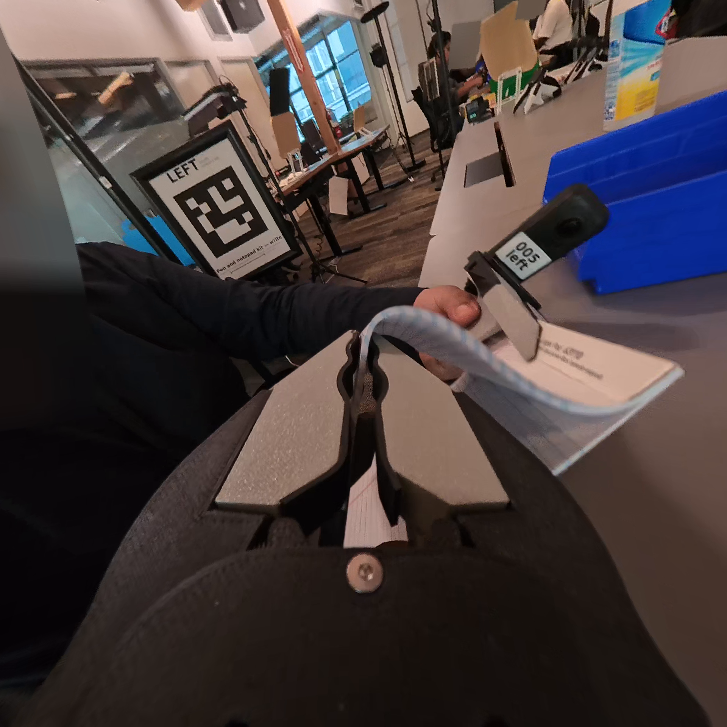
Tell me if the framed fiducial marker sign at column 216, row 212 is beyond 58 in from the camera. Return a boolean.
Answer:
False
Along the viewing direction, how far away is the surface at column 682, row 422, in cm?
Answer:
That's 21.1 cm.
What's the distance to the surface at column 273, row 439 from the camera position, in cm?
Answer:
I'd estimate 7.9 cm.
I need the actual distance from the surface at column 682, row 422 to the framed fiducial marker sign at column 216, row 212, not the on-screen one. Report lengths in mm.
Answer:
Looks like 865 mm.
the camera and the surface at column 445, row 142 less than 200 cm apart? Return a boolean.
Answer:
False
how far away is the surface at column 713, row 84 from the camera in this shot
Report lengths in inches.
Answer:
The camera is 25.1 in from the surface at column 713, row 84.
